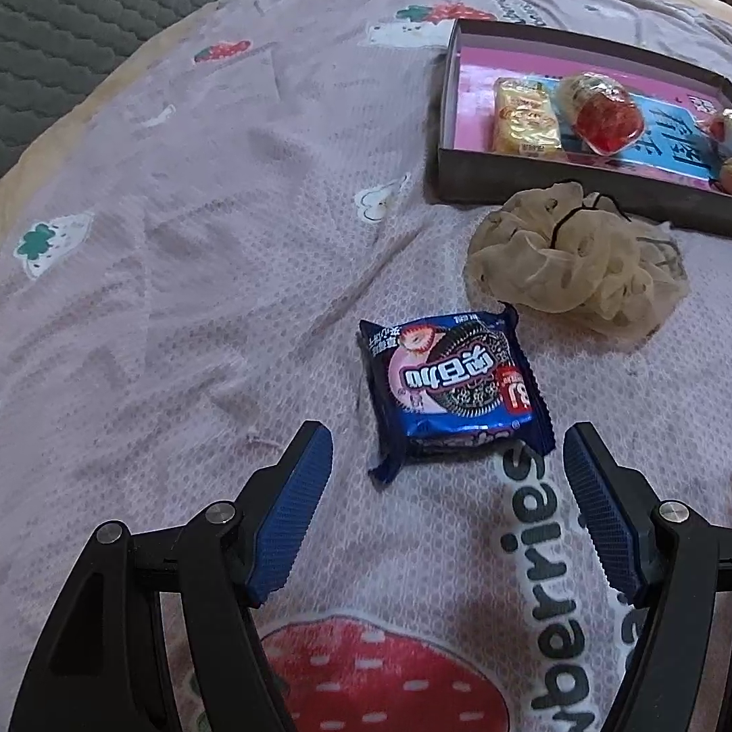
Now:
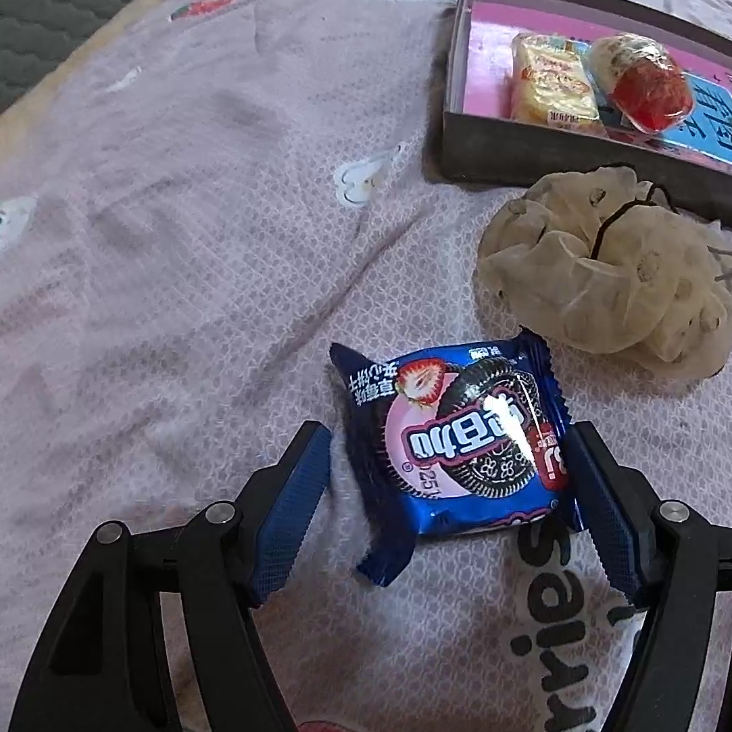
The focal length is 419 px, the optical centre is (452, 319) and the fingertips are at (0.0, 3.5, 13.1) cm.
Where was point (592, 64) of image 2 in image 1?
[559, 100]
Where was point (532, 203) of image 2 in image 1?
[506, 214]
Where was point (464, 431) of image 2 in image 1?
[447, 371]
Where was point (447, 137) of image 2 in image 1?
[442, 168]
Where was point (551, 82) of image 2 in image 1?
[524, 119]
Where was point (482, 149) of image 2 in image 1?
[469, 176]
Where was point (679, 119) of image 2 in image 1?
[632, 141]
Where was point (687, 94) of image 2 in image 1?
[639, 119]
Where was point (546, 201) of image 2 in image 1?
[517, 212]
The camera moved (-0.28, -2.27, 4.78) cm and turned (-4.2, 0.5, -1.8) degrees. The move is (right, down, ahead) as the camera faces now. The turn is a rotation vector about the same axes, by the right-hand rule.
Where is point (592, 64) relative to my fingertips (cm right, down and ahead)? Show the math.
Same point in image 1: (559, 100)
Lens distortion: too large to triangulate
Depth by eye ≈ 19.4 cm
Right of the camera ≈ 7.9 cm
Down from the camera ≈ -14.4 cm
From the fingertips = (right, down, depth) - fingertips = (7.9, -14.4, 19.4) - (0.0, 3.5, 13.1) = (7.9, -17.9, 6.3) cm
Between the fingers? no
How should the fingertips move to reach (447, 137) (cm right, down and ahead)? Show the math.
Same point in image 1: (442, 168)
Lens distortion: small
Without the rotation = (442, 168) rotated by (4.2, -0.5, 1.8) degrees = (443, 132)
Shift in y = 132 - 137 = -5 px, too small to triangulate
Depth by eye ≈ 16.5 cm
Right of the camera ≈ -0.2 cm
Down from the camera ≈ -7.7 cm
From the fingertips = (right, down, depth) - fingertips = (-0.2, -7.7, 16.5) - (0.0, 3.5, 13.1) = (-0.2, -11.2, 3.4) cm
Between the fingers? no
